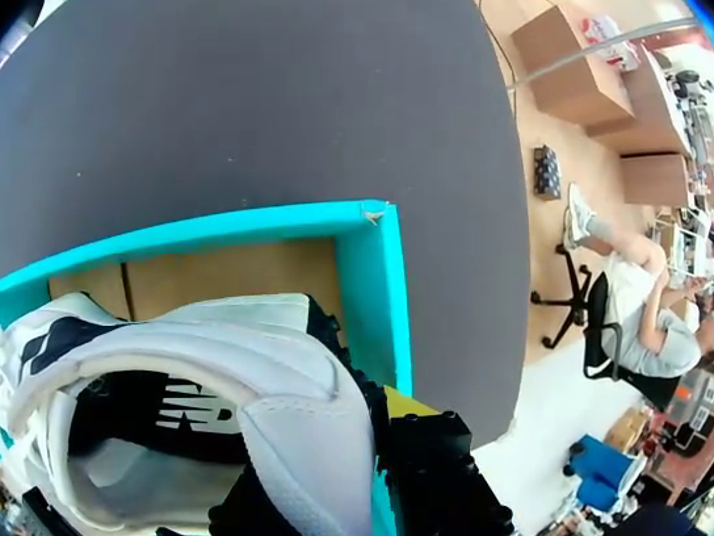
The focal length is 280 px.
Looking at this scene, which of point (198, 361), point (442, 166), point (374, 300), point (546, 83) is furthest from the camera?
point (546, 83)

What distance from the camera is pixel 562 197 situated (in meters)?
1.256

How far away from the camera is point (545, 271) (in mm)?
1257

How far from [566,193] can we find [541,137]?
0.367 metres

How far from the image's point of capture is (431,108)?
253 millimetres

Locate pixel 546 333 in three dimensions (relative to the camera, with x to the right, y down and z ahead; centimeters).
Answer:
(109.9, 36.5, 130.6)

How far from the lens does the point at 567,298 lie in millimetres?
1330

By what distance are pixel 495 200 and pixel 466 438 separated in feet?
0.904

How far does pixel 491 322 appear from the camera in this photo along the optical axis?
297 millimetres

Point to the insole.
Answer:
(168, 413)

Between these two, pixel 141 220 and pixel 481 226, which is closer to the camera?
pixel 141 220

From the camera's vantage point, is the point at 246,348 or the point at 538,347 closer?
the point at 246,348

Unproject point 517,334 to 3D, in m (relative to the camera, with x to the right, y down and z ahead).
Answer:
(0.209, 0.084, 0.310)

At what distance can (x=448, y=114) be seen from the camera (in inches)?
10.16

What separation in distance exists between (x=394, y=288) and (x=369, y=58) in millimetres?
259

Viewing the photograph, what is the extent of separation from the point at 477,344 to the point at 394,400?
9.43 inches

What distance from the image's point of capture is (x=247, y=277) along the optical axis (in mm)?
229

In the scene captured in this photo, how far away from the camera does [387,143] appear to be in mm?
247
